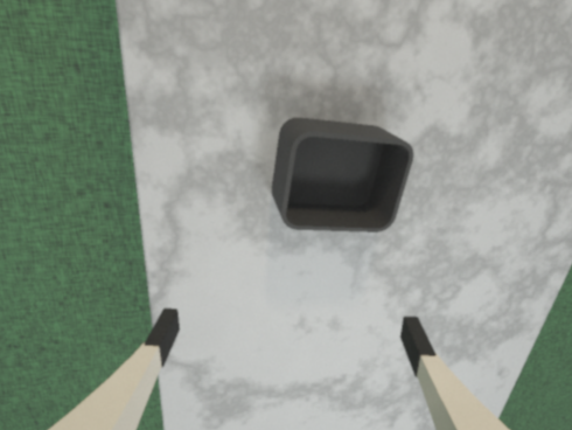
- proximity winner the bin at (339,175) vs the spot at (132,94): the spot at (132,94)
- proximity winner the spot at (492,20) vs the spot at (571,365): the spot at (492,20)
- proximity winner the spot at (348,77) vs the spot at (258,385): the spot at (348,77)
